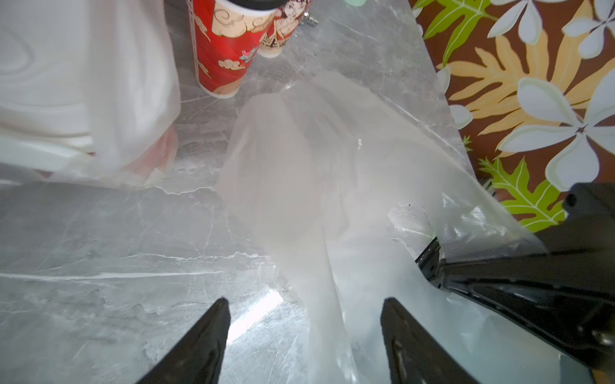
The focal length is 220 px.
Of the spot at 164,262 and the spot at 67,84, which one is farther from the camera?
the spot at 164,262
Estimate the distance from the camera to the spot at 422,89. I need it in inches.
approximately 20.6 inches
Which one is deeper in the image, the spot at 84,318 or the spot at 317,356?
the spot at 317,356
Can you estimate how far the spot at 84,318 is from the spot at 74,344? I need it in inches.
approximately 0.9 inches
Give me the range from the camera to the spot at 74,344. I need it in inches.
approximately 8.3 inches
